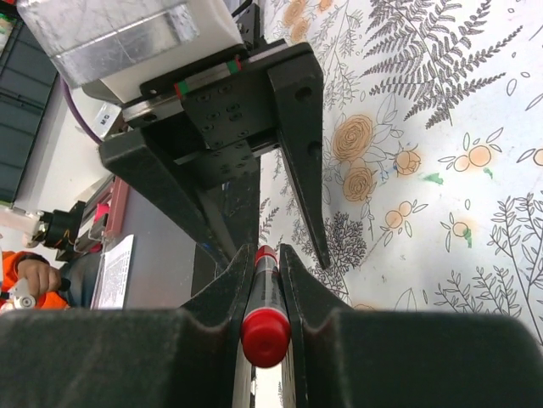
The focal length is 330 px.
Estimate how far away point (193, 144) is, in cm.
18.1
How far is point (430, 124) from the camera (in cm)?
21.5
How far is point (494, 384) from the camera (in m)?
0.03
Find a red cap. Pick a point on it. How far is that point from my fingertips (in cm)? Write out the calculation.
Where the fingertips would meet: at (268, 250), depth ≈ 14.9 cm
Red cap: at (266, 327), depth ≈ 6.8 cm
Ahead = object depth - fingertip depth = 6.8 - 14.9 = -8.1 cm
Right of the fingertips ≈ 0.0 cm
Down from the fingertips ≈ 0.5 cm
Straight-line distance = √(ahead² + right² + down²) = √((-8.1)² + 0.0² + 0.5²) = 8.1 cm
